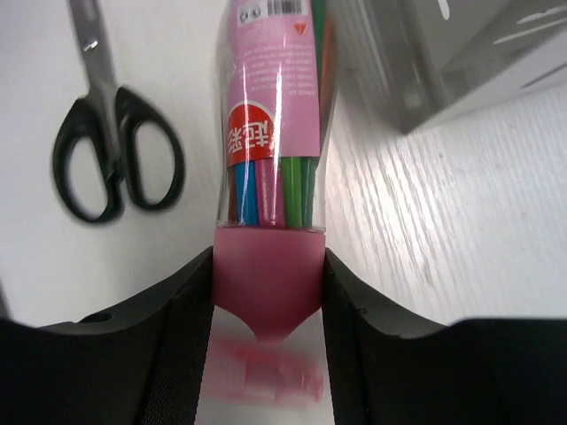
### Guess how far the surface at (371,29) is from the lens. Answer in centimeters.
roughly 16.1 cm

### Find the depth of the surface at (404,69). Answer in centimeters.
roughly 16.1 cm

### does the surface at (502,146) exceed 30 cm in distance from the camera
no

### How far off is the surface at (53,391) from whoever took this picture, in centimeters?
roughly 4.8 cm

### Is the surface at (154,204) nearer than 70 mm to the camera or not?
no

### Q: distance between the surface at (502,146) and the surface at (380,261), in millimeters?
roughly 78 mm

